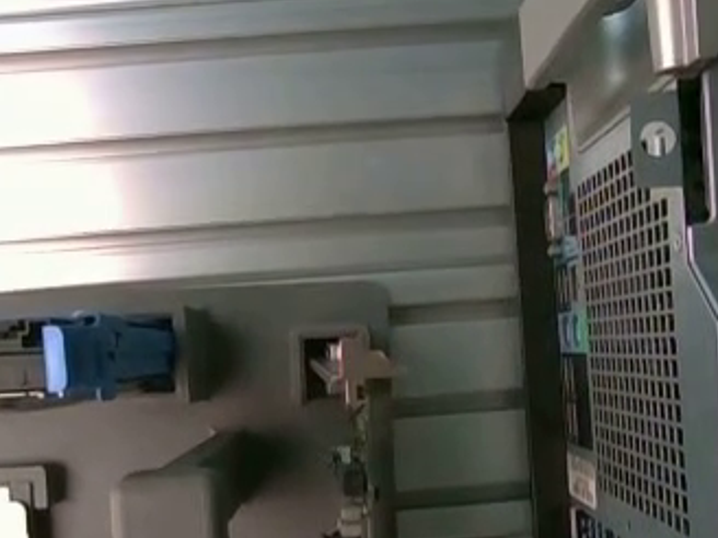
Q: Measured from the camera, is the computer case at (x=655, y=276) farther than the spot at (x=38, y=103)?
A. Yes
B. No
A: B
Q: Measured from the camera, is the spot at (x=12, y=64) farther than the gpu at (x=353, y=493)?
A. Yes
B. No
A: A
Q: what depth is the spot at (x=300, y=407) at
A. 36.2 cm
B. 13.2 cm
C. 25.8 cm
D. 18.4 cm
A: A
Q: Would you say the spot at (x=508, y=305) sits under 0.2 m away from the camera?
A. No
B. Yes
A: A
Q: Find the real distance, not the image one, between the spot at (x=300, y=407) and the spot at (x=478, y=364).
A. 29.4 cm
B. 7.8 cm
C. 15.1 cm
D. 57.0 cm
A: B
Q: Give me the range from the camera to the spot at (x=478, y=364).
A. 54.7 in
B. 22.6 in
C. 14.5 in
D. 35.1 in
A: C
